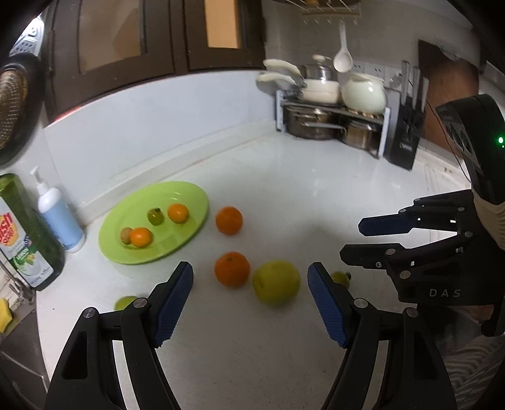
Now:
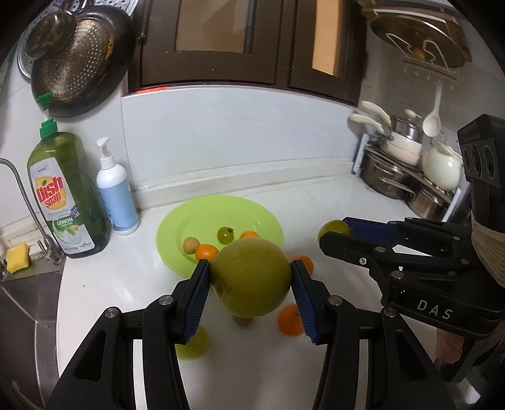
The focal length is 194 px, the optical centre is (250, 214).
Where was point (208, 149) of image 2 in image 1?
[127, 149]
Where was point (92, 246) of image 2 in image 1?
[51, 270]
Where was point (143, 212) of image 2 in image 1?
[87, 228]
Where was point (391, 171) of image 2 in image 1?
[313, 114]
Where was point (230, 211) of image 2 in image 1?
[160, 196]
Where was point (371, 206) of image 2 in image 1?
[302, 151]
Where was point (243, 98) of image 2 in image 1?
[145, 93]
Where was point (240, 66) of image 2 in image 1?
[139, 66]
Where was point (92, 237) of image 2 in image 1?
[49, 262]
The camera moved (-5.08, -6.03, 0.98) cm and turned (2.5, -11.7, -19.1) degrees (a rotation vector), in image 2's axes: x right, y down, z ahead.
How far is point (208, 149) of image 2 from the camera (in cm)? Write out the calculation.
In image 1: (127, 149)
Lens distortion: too large to triangulate
Estimated depth ≈ 40.4 cm
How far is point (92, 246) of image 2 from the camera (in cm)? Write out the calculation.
In image 1: (51, 270)
Lens distortion: too large to triangulate
Estimated depth ≈ 25.9 cm
